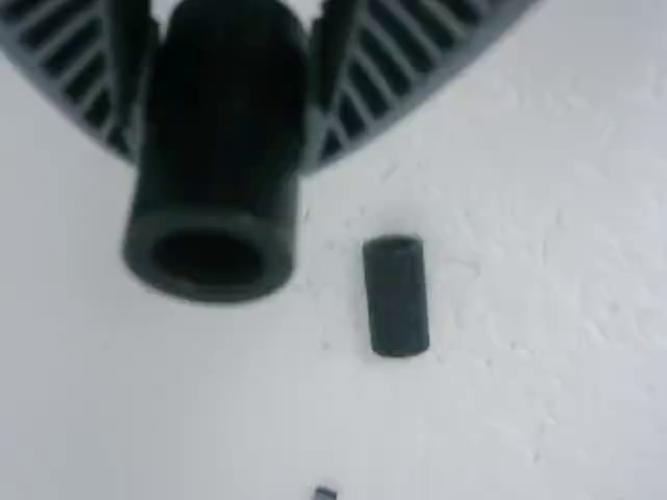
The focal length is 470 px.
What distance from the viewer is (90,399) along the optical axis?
0.846 feet

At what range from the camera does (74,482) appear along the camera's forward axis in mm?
242

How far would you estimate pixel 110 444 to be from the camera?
0.820 feet

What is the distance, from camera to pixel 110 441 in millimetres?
251

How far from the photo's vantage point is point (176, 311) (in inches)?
10.92

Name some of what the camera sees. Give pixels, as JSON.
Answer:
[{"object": "black sleeve", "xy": [220, 199]}, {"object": "loose sleeve", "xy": [396, 297]}]

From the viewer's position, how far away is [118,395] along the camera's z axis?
26.0 centimetres
